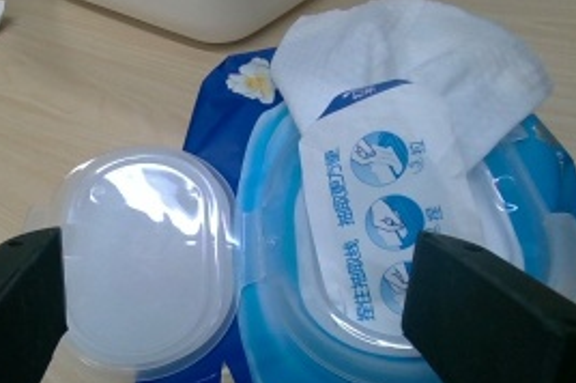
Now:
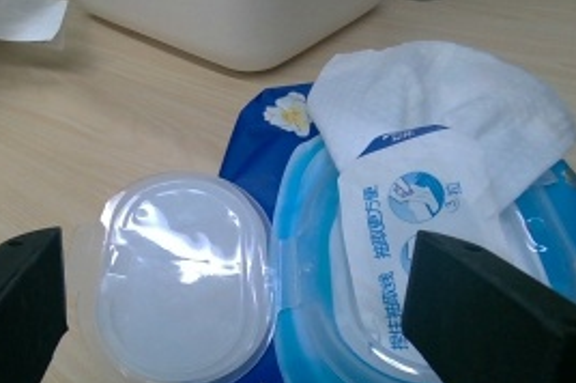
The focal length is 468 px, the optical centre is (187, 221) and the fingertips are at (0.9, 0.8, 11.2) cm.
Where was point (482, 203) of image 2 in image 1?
[447, 162]
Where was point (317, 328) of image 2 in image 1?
[281, 302]
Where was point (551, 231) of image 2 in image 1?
[521, 189]
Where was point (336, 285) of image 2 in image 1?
[301, 256]
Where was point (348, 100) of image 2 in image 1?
[312, 63]
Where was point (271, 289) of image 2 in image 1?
[235, 264]
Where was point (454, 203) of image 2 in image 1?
[418, 163]
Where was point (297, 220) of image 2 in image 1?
[262, 191]
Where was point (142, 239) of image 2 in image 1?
[100, 218]
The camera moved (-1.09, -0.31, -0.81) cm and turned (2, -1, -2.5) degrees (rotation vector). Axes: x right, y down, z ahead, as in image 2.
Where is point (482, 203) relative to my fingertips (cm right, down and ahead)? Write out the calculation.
Same point in image 1: (447, 162)
Lens distortion: small
With the camera's turn undone = (447, 162) rotated by (-2, 1, 2.5) degrees = (459, 190)
Parallax in x = 459 - 482 = -23 px
Pixels from centre = 459 - 187 = 272 px
Depth = (focal length * move right - pixels from centre * move ahead) / parallax = (468 * (-1.09) - 272 * (-0.81)) / (-23) = (-510.12 - (-220.32)) / (-23) = -289.8 / (-23) = 12.6 cm
Right of the camera = (x - centre x) * depth / focal length = (482 - 187) * 12.6 / 468 = 7.9 cm
Down from the camera = (y - centre y) * depth / focal length = (203 - 221) * 12.6 / 468 = -0.5 cm
Offset = (right, down, depth) - fingertips = (7.9, -0.5, 12.6) - (0.9, 0.8, 11.2) = (7.0, -1.3, 1.4) cm
Would closing now pinch that exact spot? no
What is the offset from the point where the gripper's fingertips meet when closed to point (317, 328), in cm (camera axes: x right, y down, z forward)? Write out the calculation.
Same point in image 1: (281, 302)
Lens distortion: small
With the camera's turn undone = (281, 302) rotated by (-2, 1, 2.5) degrees = (286, 324)
Parallax in x = 286 - 317 = -31 px
Pixels from centre = 286 - 187 = 99 px
Depth = (focal length * move right - pixels from centre * move ahead) / parallax = (468 * (-1.09) - 99 * (-0.81)) / (-31) = (-510.12 - (-80.19)) / (-31) = -429.93 / (-31) = 13.9 cm
Right of the camera = (x - centre x) * depth / focal length = (317 - 187) * 13.9 / 468 = 3.9 cm
Down from the camera = (y - centre y) * depth / focal length = (328 - 221) * 13.9 / 468 = 3.2 cm
Offset = (right, down, depth) - fingertips = (3.9, 3.2, 13.9) - (0.9, 0.8, 11.2) = (3.0, 2.4, 2.7) cm
Would closing now pinch that exact spot? no
